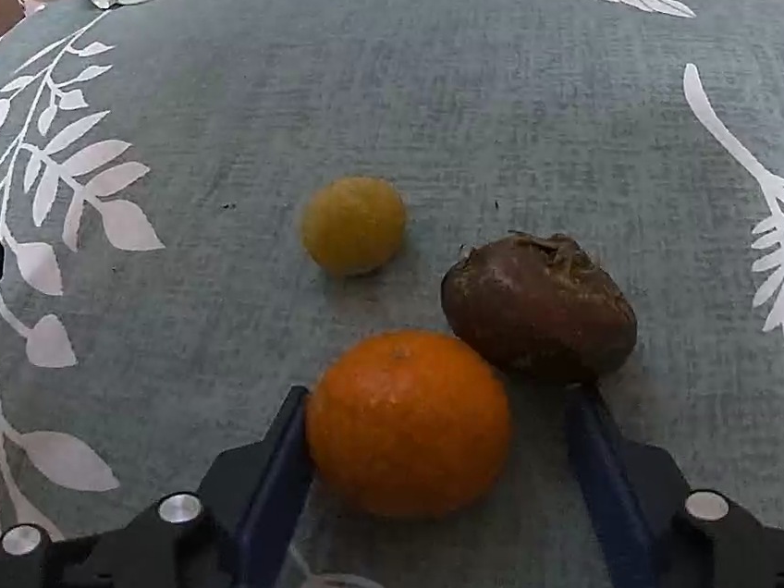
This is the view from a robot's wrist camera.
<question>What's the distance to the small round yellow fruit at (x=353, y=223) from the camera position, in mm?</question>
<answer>It's 144 millimetres away.</answer>
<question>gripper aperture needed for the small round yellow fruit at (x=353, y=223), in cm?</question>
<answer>Looks like 2.9 centimetres.</answer>
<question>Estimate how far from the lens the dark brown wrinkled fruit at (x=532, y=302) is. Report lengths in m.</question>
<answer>Approximately 0.112 metres.</answer>
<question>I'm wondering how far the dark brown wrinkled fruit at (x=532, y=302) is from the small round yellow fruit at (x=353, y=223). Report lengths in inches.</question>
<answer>Roughly 2.1 inches.</answer>
